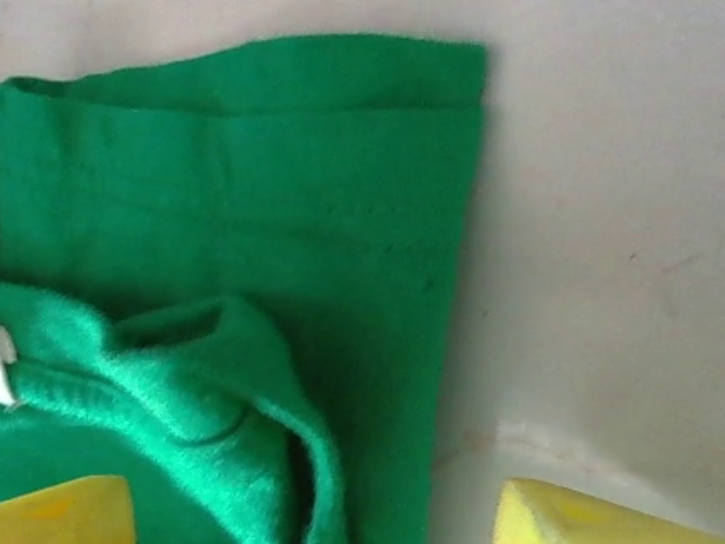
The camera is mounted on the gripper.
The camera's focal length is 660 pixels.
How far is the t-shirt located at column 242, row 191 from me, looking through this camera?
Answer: approx. 11.6 cm
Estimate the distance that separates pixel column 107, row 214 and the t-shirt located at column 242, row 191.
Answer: approx. 3.6 cm
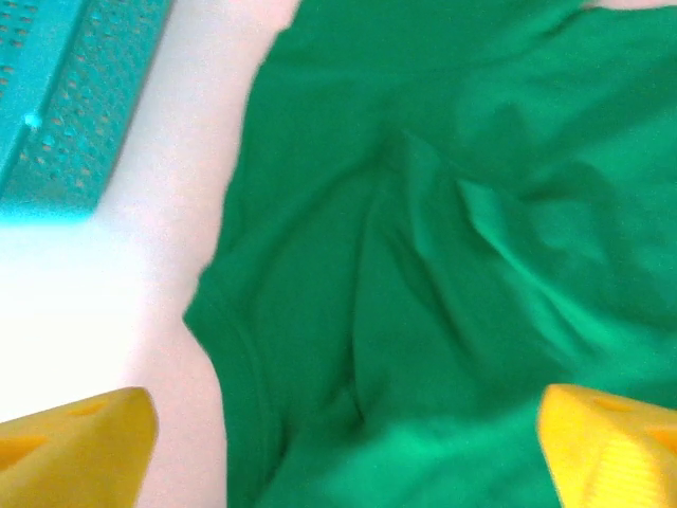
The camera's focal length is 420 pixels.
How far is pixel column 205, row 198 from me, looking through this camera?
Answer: approx. 25.2 cm
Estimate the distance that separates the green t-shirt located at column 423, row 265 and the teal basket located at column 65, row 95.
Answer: approx. 19.2 cm
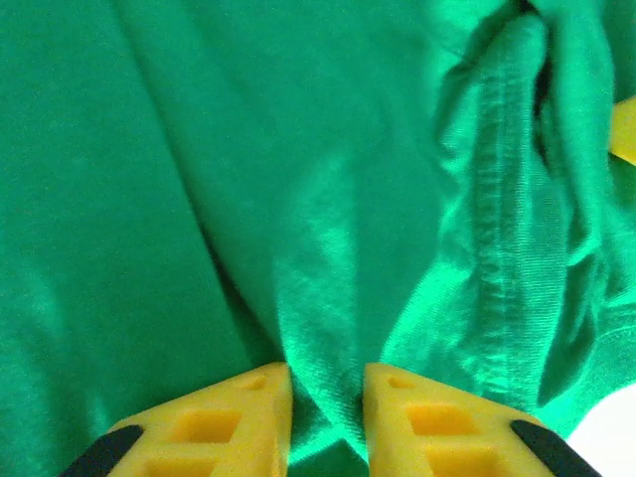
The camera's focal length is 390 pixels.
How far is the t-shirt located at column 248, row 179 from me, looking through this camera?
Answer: approx. 8.6 cm
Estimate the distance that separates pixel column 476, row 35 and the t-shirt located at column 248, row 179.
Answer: approx. 8.5 cm
